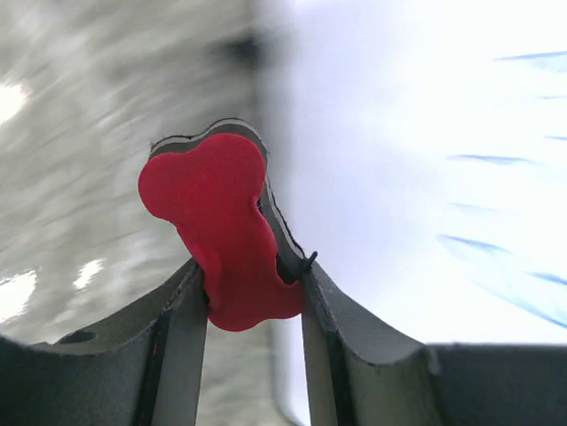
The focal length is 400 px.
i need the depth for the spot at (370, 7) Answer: About 26.4 cm.
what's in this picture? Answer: A dark two-fingered gripper holds a red bone-shaped item with a grey and black edge over a blurry background.
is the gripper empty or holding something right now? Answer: Holding something
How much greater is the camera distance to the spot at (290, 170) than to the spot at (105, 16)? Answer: About 6.8 cm.
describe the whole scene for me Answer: Two dark gripper fingers reach up from the bottom and pinch a red, bone-shaped item with a grey and black edge. Behind it, out of focus, is a mottled grey surface on the left with some bright glare spots. On the right is a large white area with pale blue streaks.
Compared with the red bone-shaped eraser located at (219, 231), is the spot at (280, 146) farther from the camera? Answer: Yes.
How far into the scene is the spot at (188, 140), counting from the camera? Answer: About 12.7 cm.
